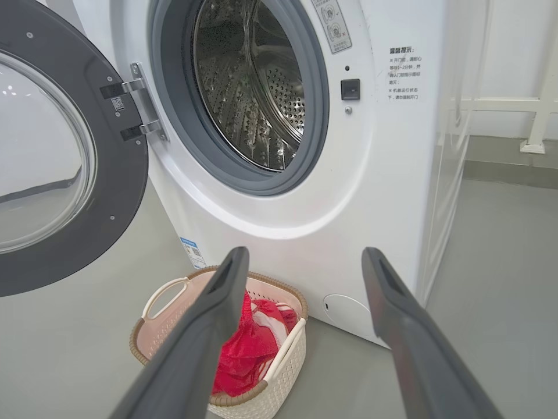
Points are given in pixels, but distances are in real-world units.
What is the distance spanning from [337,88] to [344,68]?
0.072 feet

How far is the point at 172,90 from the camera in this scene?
1.587 ft

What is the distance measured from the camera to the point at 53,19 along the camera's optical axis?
0.394 metres

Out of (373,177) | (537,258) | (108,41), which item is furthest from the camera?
(537,258)

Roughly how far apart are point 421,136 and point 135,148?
0.462m

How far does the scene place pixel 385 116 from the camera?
27.5 cm

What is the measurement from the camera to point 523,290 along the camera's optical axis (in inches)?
20.74

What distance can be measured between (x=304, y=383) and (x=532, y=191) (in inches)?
31.08

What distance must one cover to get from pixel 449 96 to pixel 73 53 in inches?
19.84

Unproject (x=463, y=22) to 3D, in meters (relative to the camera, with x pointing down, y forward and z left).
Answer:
(-0.184, 0.263, -0.182)

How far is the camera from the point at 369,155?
12.17 inches

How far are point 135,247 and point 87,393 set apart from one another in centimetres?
47.8

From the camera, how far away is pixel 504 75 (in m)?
0.744

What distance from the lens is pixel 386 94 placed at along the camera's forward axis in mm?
264

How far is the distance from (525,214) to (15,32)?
3.445 feet

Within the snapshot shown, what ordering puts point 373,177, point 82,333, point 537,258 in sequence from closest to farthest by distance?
1. point 373,177
2. point 537,258
3. point 82,333

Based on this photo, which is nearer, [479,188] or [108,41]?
[108,41]

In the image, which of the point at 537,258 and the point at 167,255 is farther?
the point at 167,255

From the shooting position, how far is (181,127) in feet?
1.651

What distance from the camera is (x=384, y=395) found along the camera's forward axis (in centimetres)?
42.9

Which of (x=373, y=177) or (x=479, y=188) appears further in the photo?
(x=479, y=188)

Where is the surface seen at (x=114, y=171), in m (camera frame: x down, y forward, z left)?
(-0.064, 0.500, 0.279)

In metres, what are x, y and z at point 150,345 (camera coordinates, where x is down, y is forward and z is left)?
(0.233, 0.498, 0.219)
